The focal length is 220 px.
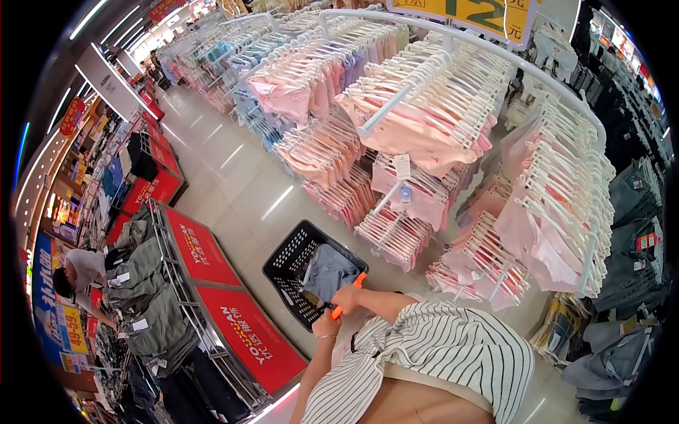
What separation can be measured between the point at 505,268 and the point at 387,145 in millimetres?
453

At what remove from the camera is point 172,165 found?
6.493 feet

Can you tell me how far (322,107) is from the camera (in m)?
0.569

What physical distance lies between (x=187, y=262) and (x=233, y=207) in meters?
1.089

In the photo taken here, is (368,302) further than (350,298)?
No

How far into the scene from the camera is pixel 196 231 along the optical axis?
1.412 metres

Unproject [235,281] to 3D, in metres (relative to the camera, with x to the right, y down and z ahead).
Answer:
(-0.812, 0.476, 1.336)

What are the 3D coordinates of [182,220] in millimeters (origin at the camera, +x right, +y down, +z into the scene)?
(-1306, 46, 1330)

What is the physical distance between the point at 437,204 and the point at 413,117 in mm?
346

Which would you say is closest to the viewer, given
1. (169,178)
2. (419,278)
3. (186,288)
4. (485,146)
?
(485,146)

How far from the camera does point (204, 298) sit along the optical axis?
0.877 metres

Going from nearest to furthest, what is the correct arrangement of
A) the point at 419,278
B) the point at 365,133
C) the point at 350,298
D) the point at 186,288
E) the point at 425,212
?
the point at 365,133 → the point at 350,298 → the point at 425,212 → the point at 186,288 → the point at 419,278

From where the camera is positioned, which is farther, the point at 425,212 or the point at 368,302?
the point at 425,212

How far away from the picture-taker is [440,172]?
17.30 inches

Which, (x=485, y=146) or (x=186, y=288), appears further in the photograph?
(x=186, y=288)

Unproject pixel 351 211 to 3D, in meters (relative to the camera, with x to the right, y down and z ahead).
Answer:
(0.011, -0.017, 1.108)

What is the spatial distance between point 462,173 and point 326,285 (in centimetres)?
88.5

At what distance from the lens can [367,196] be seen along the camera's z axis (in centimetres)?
115.2

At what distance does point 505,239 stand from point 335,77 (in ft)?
1.878

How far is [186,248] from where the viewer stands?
108.2cm

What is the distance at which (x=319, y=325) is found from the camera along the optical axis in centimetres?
57.7

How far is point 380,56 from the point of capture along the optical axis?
55.4 cm

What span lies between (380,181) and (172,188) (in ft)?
7.881
